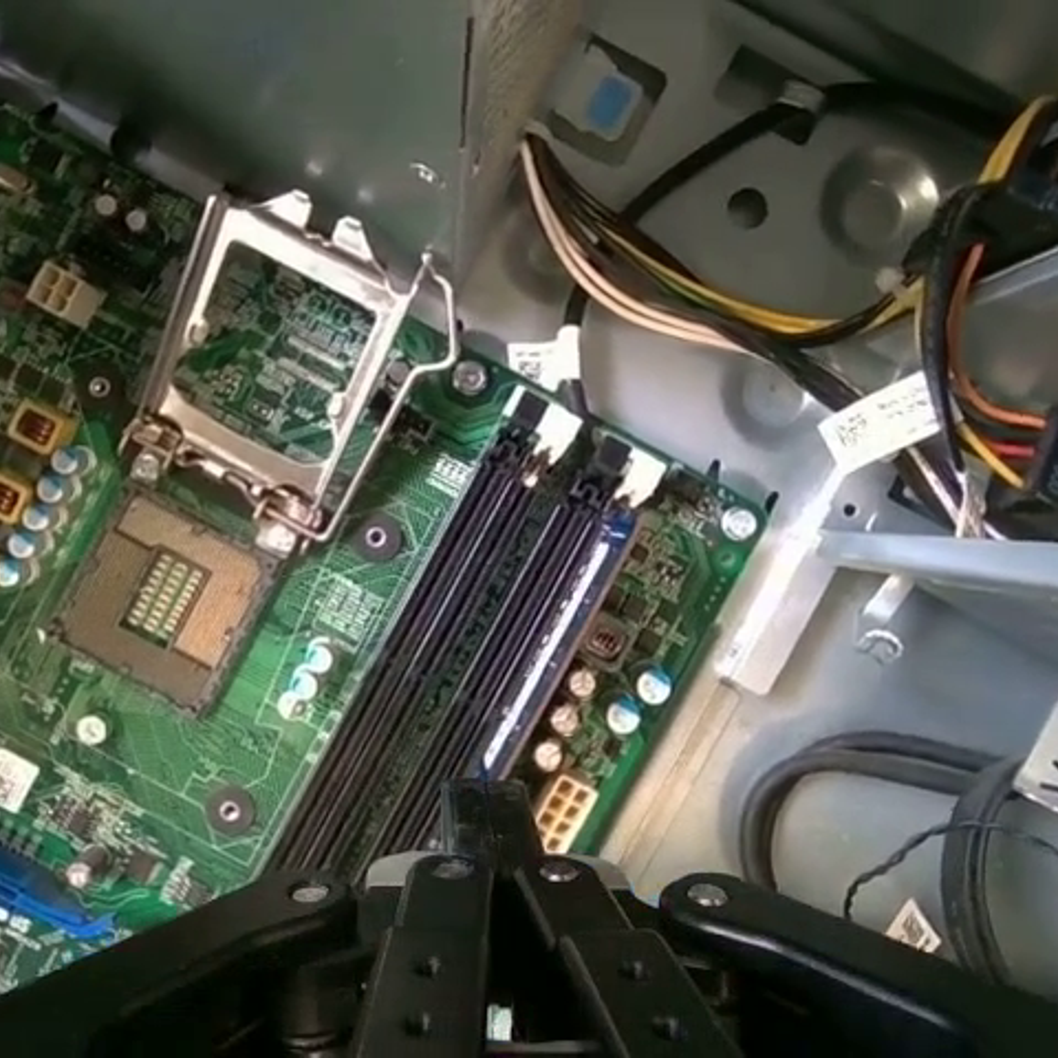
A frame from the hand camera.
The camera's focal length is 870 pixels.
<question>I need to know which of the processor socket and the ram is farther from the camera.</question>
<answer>the processor socket</answer>
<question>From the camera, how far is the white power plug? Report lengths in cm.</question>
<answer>~19.7 centimeters</answer>
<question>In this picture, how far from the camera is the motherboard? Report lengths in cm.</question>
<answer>~20.6 centimeters</answer>
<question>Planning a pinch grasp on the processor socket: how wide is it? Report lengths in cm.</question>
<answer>~4.1 centimeters</answer>
